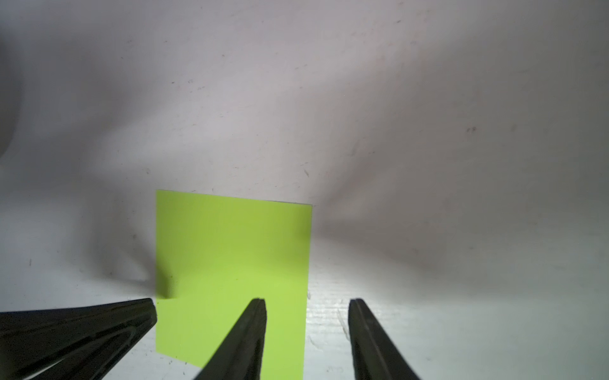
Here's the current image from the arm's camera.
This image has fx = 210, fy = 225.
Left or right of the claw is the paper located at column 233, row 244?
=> Left for the paper located at column 233, row 244.
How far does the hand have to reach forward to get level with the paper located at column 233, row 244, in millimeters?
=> Around 47 millimeters forward.
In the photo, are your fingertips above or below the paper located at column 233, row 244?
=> The fingertips appear below the paper located at column 233, row 244 in the photo.
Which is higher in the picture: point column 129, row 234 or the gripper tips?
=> Point column 129, row 234 is higher in the picture.
